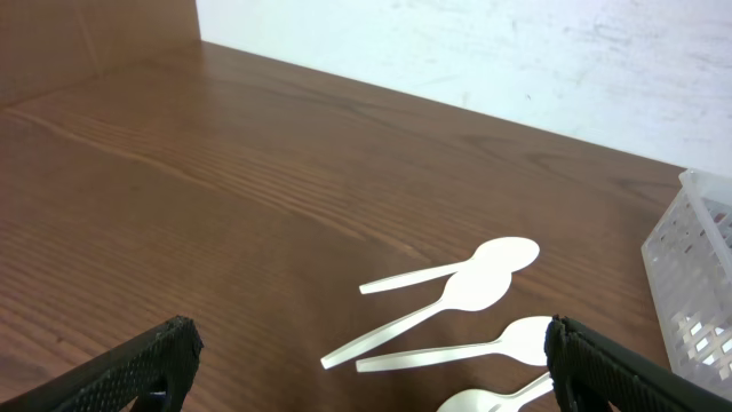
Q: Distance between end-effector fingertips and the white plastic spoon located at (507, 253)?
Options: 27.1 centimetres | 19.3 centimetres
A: 27.1 centimetres
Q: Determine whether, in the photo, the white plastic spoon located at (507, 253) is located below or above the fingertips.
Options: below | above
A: above
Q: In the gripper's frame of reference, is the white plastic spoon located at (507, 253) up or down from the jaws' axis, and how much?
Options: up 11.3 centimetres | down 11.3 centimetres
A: down 11.3 centimetres
